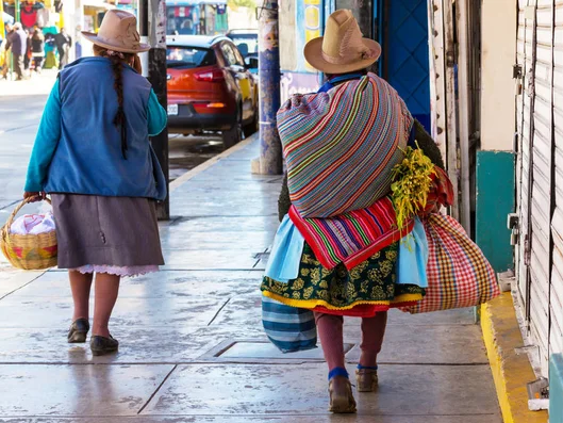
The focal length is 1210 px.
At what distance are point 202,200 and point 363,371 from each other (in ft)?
22.2

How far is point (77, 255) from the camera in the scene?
6030 mm

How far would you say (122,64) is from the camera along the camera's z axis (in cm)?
605

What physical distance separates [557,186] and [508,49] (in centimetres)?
218

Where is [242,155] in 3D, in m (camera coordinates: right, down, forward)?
(-0.55, -0.78, 16.69)

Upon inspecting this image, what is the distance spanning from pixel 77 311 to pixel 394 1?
21.6 ft

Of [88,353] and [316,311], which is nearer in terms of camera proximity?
[316,311]

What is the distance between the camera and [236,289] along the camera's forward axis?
25.2 feet

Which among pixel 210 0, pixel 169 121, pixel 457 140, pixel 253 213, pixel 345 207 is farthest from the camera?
pixel 210 0

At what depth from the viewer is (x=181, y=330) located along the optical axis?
21.5 ft

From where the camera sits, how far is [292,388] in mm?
5441

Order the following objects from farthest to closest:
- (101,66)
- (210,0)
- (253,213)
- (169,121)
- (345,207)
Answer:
(210,0) > (169,121) > (253,213) > (101,66) > (345,207)

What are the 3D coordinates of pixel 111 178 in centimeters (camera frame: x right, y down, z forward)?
(-84, -16, 595)

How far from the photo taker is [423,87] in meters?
12.2

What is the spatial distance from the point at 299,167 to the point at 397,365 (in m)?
1.42

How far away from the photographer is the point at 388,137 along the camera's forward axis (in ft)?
16.2

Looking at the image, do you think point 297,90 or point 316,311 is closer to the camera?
point 316,311

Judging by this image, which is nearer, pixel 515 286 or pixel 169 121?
pixel 515 286

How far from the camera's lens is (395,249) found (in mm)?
4944

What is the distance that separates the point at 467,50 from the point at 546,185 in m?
2.42

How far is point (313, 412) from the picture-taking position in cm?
507

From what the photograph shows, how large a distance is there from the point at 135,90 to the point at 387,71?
645cm

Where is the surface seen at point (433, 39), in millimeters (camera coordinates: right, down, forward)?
(895, -1008, 7088)
